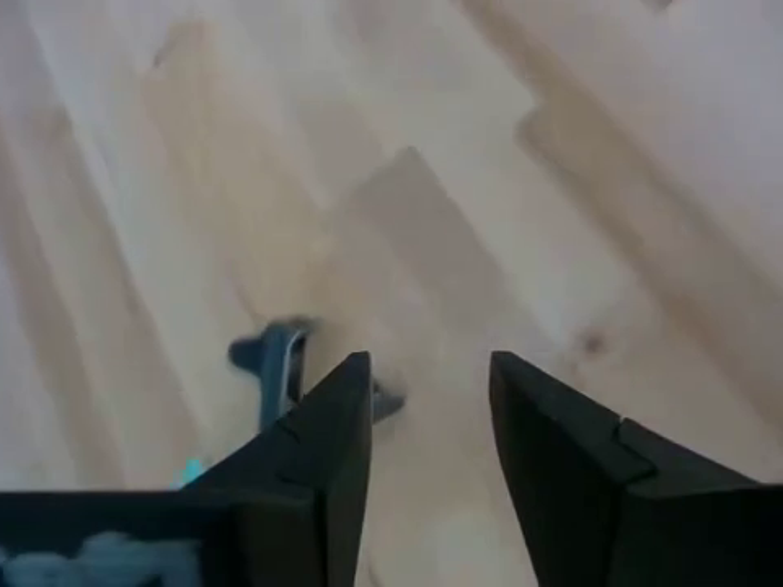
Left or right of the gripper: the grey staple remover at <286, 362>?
left
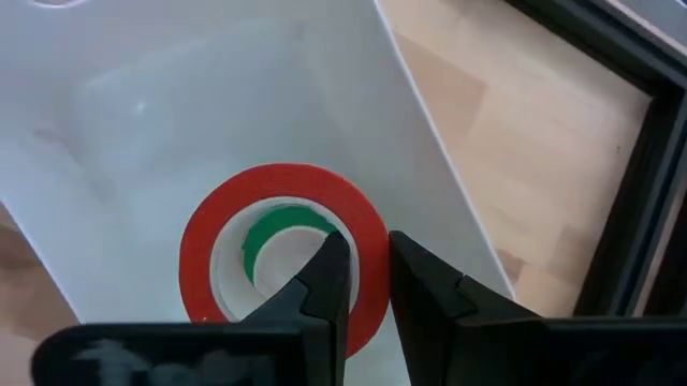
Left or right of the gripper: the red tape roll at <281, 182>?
left
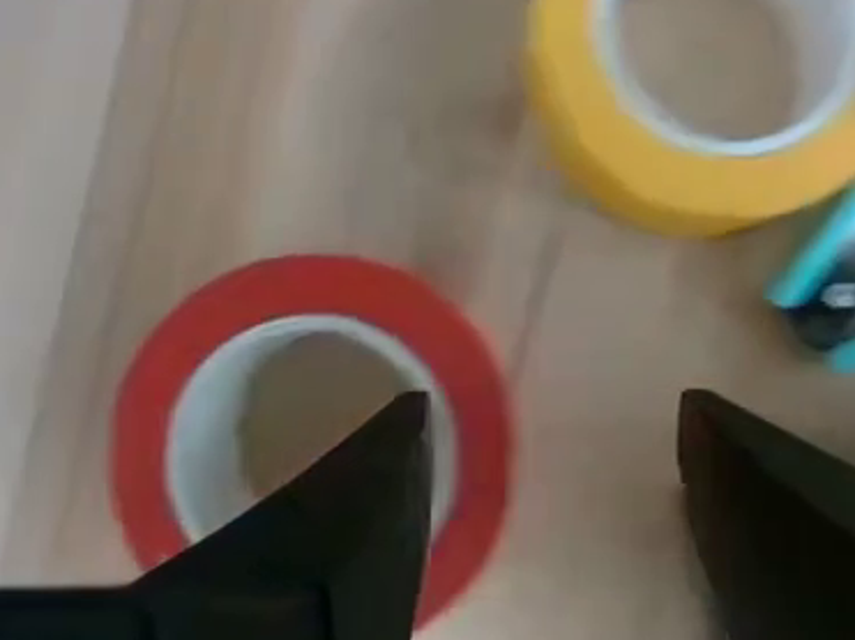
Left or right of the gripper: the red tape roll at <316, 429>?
left
